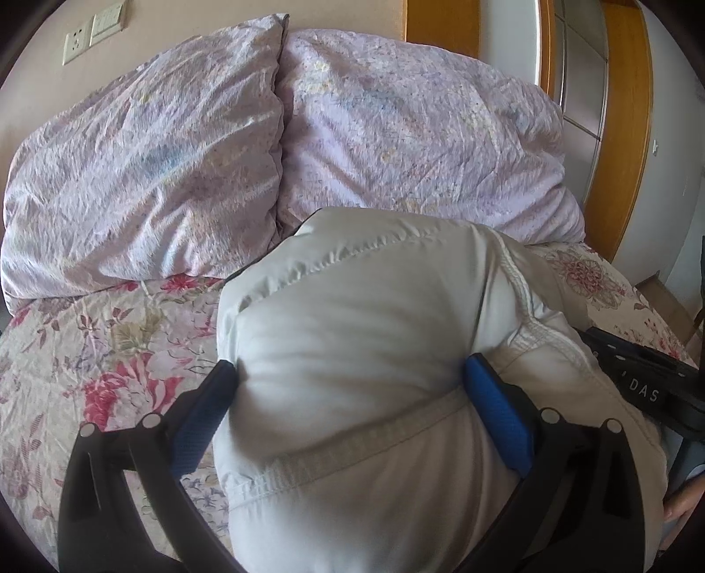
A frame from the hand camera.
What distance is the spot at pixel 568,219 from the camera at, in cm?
36.5 centimetres.

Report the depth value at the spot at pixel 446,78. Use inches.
10.7 inches.

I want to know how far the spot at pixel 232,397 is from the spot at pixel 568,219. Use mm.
548 millimetres.

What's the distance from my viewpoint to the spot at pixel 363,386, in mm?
94 millimetres.

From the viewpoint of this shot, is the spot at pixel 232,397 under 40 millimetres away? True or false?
False.

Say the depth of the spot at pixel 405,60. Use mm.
267 millimetres.

